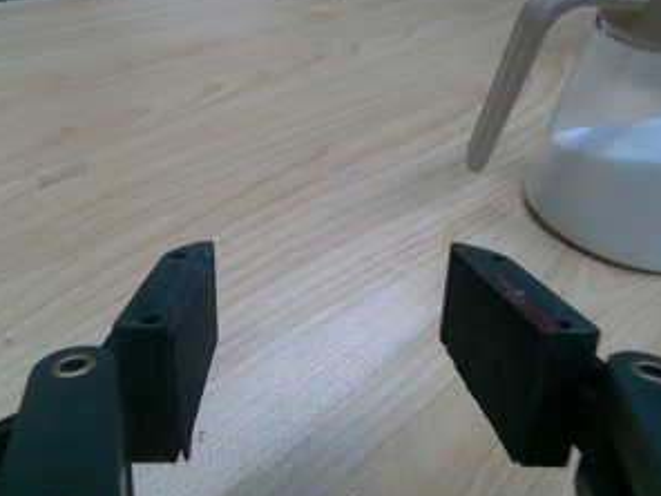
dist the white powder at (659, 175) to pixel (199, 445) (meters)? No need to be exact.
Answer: They're about 0.17 meters apart.
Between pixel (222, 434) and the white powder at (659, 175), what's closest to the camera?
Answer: Pixel (222, 434) sits closer.
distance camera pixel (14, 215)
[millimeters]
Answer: 183 millimeters from the camera.
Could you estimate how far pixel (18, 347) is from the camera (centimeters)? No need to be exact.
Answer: 14 centimeters from the camera.
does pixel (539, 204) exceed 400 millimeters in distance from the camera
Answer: no
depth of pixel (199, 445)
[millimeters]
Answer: About 125 millimeters.
